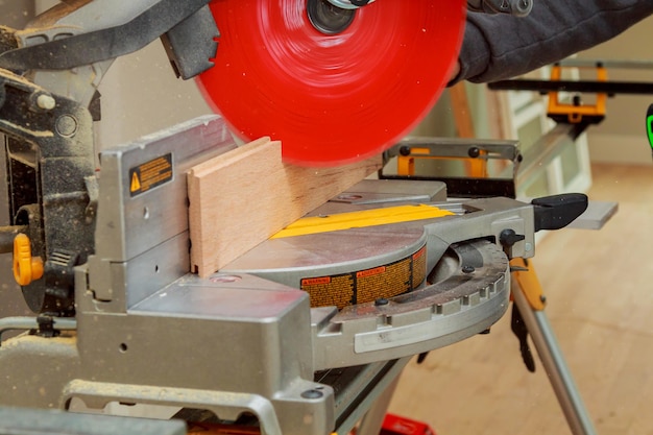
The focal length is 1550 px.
Query: camera to the warning label sticker at (367, 283) distance pls
Give it in cm.
Result: 160 centimetres
Query: camera to the black handle at (558, 210) distance pls
Give it in cm.
Result: 186 centimetres
Query: camera to the yellow warning sticker at (150, 174) distance pls
Give it in cm.
Result: 150 centimetres
